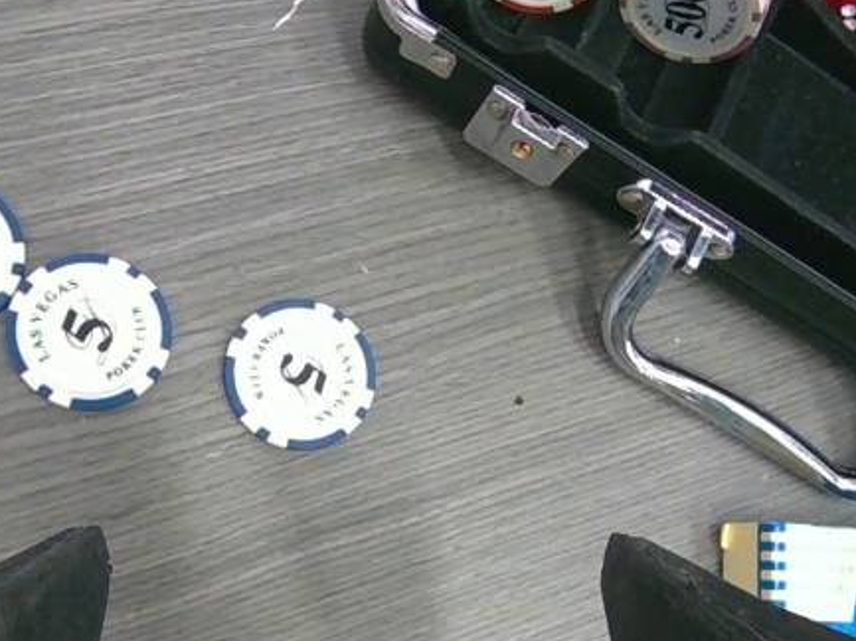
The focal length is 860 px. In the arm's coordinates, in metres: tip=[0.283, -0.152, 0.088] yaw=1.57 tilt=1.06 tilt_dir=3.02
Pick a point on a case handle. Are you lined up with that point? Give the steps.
Case handle: at (684, 234)
Spot straight below the gripper: (288, 570)
Offset right in the picture ~ 0.098 m
Offset up in the picture ~ 0.087 m
Picture right, in the arm's axes = (cos(yaw), sin(yaw)) = (cos(1.57), sin(1.57)) = (0.001, 1.000)
Picture up, in the arm's axes = (-sin(yaw), cos(yaw)) = (-1.000, 0.001)
Move = offset right * picture right + offset up * picture up = 0.098 * (0.001, 1.000) + 0.087 * (-1.000, 0.001) = (-0.087, 0.098) m
New position = tip + move = (0.283, -0.152) + (-0.087, 0.098) = (0.196, -0.054) m
Length of the move = sqrt((-0.087)**2 + 0.098**2) = 0.131 m
Lined up (within 0.02 m)? 0.131 >= 0.02, so no
